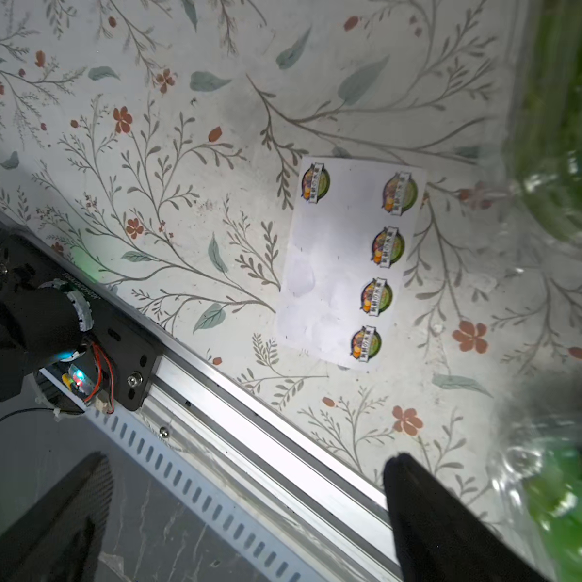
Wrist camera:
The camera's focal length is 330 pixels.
### so is the white sticker sheet near [350, 263] left of the tool tip or what
1) No
2) Yes
1

### Give the vertical distance between the gripper's pointing direction and the white sticker sheet near [350, 263] in the hand-mounted camera view.
0.8 cm up.

### How far does the white sticker sheet near [350, 263] lie from the point of view of this shot?
1) 11.1 cm
2) 70.6 cm
3) 20.5 cm
4) 38.0 cm
3

